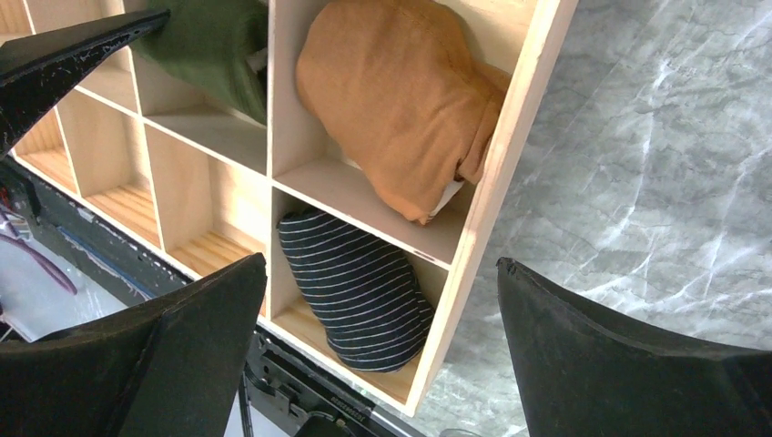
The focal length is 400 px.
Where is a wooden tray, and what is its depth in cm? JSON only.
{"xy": [194, 175], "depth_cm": 29.8}
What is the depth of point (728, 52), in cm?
14.0
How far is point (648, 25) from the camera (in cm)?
14.8
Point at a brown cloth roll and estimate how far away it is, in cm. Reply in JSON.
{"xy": [401, 95], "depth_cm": 16.0}
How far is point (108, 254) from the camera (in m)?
0.480
